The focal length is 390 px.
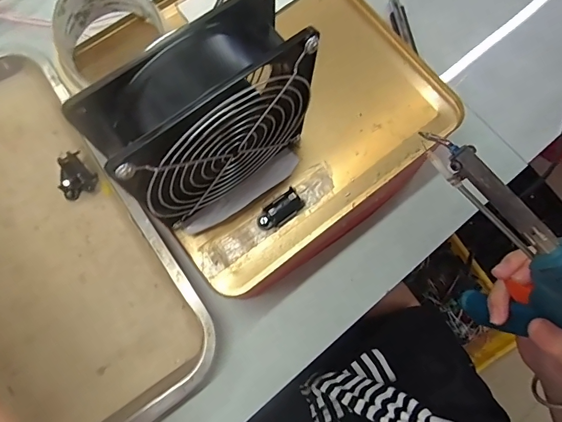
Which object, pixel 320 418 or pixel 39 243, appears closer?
pixel 39 243

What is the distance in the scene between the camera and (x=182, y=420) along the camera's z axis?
307 millimetres

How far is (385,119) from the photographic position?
0.999ft

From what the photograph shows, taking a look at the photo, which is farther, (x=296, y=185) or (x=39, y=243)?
(x=39, y=243)

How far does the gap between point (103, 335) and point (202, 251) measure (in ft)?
0.40

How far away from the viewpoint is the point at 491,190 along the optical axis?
23.2 centimetres

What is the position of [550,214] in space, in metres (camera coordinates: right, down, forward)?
(0.748, 0.009, 1.079)

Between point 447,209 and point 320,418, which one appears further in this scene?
point 320,418

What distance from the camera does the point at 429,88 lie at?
0.31 meters

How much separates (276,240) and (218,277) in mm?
48

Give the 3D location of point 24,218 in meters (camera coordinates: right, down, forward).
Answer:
(-0.226, 0.007, 0.342)

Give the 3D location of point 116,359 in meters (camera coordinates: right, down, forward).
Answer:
(-0.132, 0.120, 0.313)

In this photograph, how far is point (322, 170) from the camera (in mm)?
293

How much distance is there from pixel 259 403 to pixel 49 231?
23.1 cm

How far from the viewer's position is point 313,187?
0.29 metres

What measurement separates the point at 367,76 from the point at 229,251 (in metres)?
0.18

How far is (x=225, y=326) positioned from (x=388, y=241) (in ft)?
0.51

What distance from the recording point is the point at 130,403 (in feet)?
0.99

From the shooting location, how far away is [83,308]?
1.053ft

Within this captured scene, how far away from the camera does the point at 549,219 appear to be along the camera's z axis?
3.601 ft

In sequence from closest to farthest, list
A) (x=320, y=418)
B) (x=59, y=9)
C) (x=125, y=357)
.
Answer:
(x=59, y=9)
(x=125, y=357)
(x=320, y=418)

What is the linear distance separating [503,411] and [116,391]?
1.495 ft

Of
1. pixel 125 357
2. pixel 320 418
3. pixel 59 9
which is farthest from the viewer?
pixel 320 418
